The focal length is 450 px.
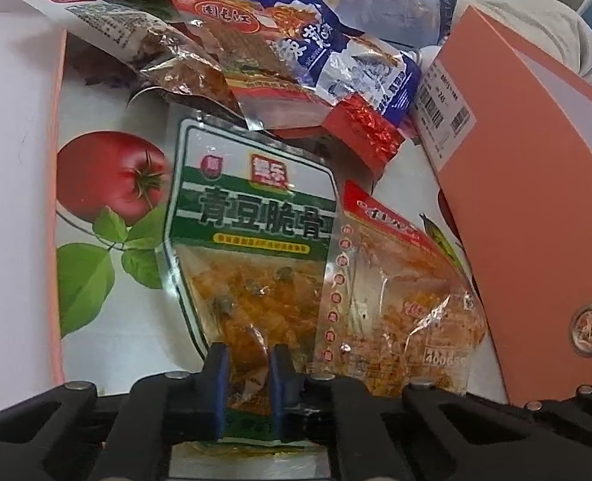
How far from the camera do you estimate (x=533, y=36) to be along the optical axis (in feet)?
2.169

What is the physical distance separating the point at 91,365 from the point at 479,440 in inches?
5.55

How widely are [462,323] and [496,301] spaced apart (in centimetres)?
7.7

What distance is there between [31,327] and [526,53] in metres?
0.429

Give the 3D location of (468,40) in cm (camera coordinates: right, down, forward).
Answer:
(14.1, -15.9, 32.1)

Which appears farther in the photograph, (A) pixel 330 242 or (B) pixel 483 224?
(B) pixel 483 224

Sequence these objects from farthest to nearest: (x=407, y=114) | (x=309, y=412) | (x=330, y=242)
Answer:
(x=407, y=114) > (x=330, y=242) > (x=309, y=412)

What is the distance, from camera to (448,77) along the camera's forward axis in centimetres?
34.2

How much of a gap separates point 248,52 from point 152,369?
21.3 cm

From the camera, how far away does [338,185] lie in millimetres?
221

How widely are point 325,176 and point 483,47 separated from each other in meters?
0.194

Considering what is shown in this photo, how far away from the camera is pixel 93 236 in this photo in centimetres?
19.4

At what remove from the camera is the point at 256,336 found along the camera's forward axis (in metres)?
0.168

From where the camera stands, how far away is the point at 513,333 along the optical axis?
0.810ft

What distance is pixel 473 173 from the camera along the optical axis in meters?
0.305

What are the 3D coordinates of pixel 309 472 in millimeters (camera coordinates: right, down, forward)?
(7, 91, 162)

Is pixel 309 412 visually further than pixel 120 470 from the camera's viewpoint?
Yes

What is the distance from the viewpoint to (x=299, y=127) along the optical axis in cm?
25.7

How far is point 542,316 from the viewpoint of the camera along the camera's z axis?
0.748ft

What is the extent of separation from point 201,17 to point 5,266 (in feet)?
0.711

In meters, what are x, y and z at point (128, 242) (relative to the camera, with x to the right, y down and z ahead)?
(-0.077, 0.001, 0.201)

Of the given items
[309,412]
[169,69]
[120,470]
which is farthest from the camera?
[169,69]

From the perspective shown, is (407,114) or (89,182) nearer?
(89,182)
